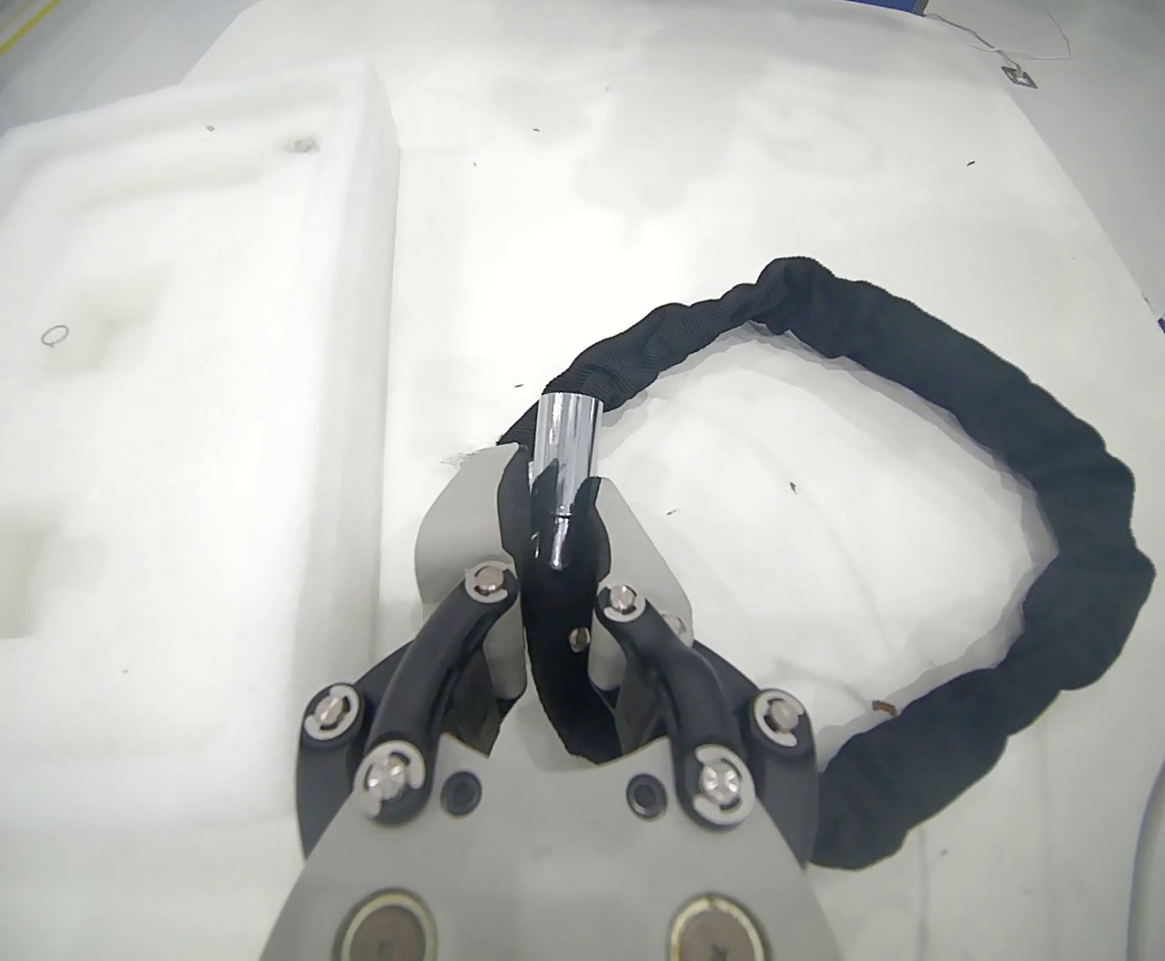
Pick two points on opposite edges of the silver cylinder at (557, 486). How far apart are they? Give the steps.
Actual size ≈ 4.4 cm
Edge pixels: (547, 559), (572, 393)
Size in pixels = √((572 - 547)² + (559 - 393)²) = 168 px
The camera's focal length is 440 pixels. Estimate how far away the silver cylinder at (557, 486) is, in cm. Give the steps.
Depth = focal length × actual size / size in pixels = 440 × 4.4 / 168 = 11.5 cm
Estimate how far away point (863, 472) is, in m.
0.160
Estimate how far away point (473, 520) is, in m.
0.096
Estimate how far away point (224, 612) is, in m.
0.110
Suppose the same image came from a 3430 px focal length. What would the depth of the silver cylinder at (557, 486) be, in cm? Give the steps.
Depth = focal length × actual size / size in pixels = 3430 × 4.4 / 168 = 89.8 cm
